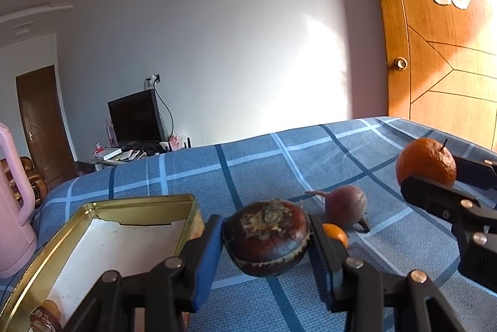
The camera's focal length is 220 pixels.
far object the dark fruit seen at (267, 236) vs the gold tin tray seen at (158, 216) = gold tin tray
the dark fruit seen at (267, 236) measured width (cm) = 4.0
